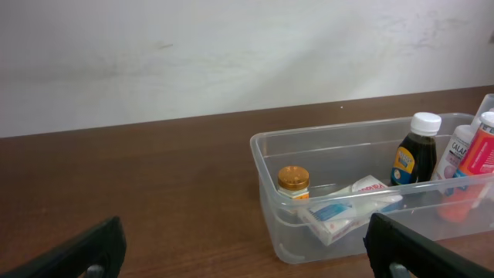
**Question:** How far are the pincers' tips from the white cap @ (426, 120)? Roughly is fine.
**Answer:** 12 in

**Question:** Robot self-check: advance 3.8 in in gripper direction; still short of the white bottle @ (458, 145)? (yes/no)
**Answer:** yes

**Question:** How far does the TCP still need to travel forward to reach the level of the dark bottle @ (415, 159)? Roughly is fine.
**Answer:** 8 in

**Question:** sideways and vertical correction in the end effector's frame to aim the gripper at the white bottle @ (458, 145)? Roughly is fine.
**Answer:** right by 11 in and down by 3 in

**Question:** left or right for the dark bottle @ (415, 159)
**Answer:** right

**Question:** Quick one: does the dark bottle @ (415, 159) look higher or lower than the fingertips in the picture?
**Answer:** higher

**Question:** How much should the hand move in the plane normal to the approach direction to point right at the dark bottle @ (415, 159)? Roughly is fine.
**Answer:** right by 9 in and down by 4 in

